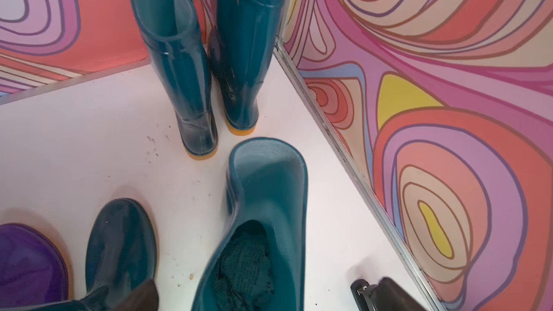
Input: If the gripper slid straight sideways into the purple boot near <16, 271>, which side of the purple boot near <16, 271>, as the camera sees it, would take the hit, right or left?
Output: right
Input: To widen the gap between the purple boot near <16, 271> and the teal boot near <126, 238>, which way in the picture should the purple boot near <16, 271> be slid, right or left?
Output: left
